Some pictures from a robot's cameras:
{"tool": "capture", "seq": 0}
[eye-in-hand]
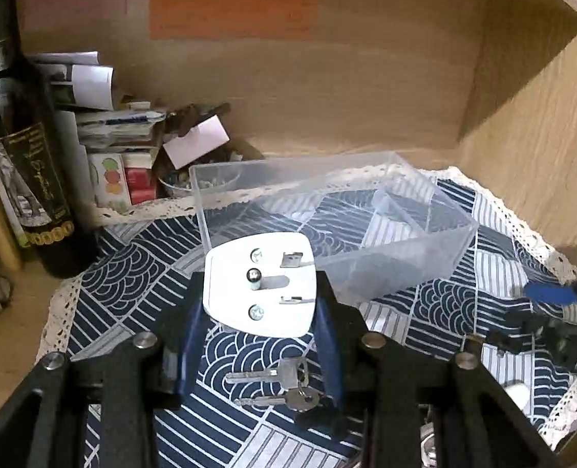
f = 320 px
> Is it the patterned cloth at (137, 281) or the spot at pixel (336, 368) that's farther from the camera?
patterned cloth at (137, 281)
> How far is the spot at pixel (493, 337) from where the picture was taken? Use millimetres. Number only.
248
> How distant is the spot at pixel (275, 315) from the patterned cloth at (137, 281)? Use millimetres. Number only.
210
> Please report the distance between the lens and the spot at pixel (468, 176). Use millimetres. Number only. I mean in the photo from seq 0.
496
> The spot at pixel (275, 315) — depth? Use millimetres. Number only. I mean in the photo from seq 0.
101
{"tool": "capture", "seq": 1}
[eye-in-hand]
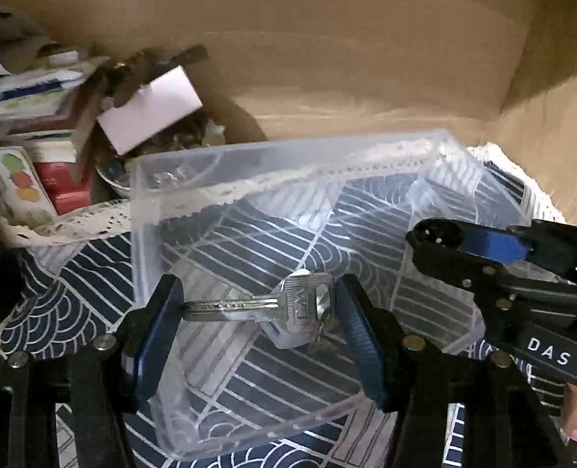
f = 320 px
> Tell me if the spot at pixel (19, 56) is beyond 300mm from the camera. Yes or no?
no
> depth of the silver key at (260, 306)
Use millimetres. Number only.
115
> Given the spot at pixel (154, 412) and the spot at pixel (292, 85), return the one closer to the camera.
spot at pixel (154, 412)
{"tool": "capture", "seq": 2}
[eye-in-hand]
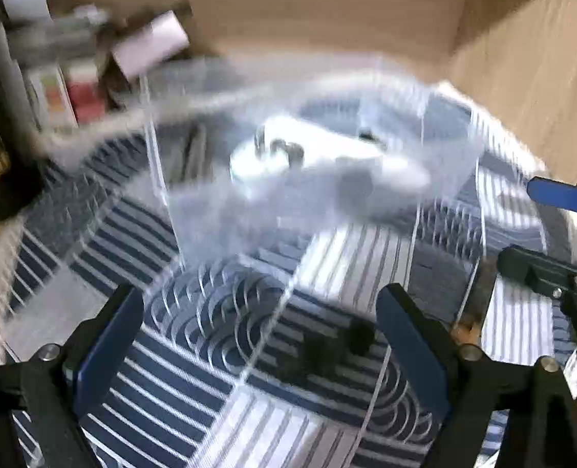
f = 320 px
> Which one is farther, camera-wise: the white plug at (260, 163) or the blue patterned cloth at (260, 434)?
white plug
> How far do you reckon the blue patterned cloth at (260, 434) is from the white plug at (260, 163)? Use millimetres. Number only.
173
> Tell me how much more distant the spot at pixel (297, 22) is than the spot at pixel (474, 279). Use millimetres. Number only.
106
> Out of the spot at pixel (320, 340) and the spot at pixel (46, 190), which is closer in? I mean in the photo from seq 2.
spot at pixel (320, 340)
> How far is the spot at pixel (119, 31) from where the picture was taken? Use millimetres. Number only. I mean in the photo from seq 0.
276
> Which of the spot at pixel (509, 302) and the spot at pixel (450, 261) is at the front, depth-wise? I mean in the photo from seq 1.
spot at pixel (509, 302)
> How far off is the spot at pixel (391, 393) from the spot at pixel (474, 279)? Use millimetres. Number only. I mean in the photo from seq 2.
117
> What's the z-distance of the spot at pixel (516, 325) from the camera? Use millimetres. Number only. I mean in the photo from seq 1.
88
